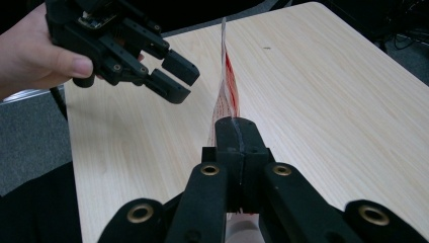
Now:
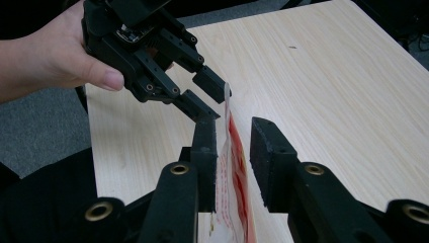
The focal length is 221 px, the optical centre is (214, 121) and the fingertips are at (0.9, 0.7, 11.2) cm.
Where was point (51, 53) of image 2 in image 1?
[18, 47]
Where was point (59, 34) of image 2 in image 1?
[25, 31]
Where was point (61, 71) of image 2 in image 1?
[30, 64]
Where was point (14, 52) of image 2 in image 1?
out of view
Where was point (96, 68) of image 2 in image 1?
[64, 56]
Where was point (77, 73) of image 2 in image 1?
[45, 63]
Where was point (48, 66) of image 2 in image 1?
[16, 60]
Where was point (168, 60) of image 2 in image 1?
[136, 49]
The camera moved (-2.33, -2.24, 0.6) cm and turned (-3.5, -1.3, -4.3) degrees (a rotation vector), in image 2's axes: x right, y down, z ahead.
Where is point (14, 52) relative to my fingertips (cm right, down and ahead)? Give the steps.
Match in image 1: out of view, so can't triangulate
Depth by eye: about 19.4 cm
Right of the camera = (x - centre x) * depth / focal length = (14 - 214) * 19.4 / 221 = -17.6 cm
Down from the camera = (y - centre y) * depth / focal length = (52 - 121) * 19.4 / 221 = -6.1 cm
From the fingertips = (right, down, depth) - fingertips = (-17.6, -6.1, 19.4) - (0.9, 0.7, 11.2) = (-18.5, -6.8, 8.2) cm
Between the fingers? no
